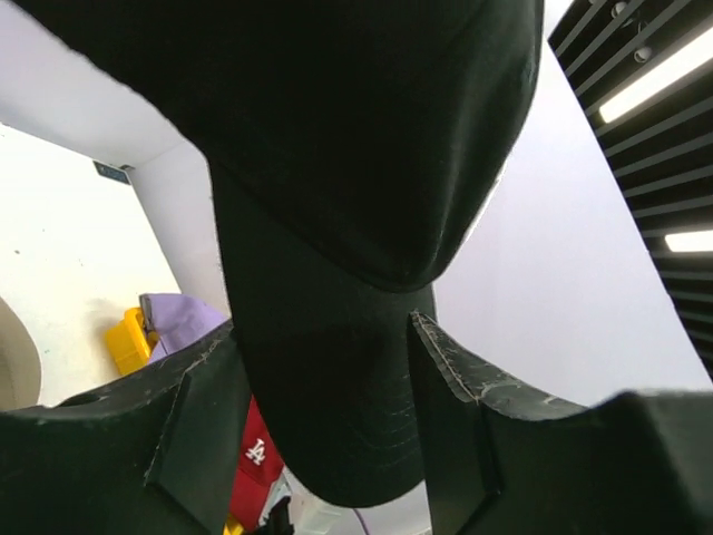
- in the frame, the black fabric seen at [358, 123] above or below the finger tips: Above.
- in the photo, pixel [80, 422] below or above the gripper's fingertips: Below.
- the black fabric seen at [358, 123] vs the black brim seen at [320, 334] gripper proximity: The black brim.
